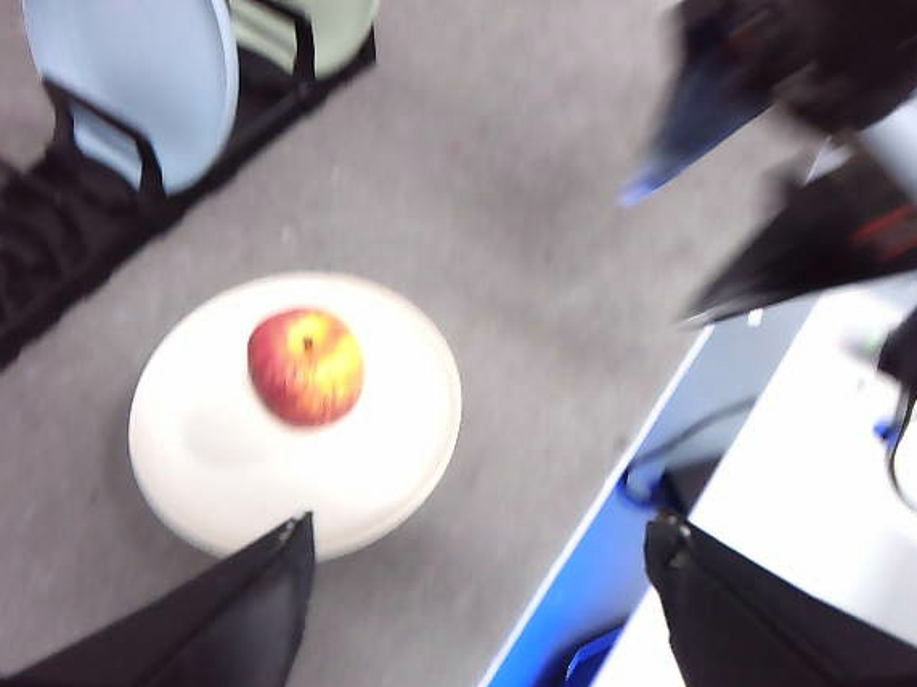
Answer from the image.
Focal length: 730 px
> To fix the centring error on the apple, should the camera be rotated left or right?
left
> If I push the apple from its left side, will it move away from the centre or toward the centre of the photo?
toward the centre
